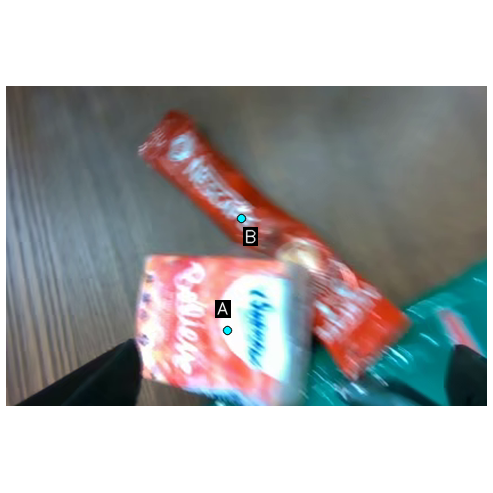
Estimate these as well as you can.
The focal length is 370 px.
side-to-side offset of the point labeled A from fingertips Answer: left by 25 millimeters
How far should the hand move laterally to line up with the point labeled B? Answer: left by 24 millimeters
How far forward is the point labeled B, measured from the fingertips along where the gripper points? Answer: 79 millimeters
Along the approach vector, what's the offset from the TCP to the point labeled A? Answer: 36 millimeters
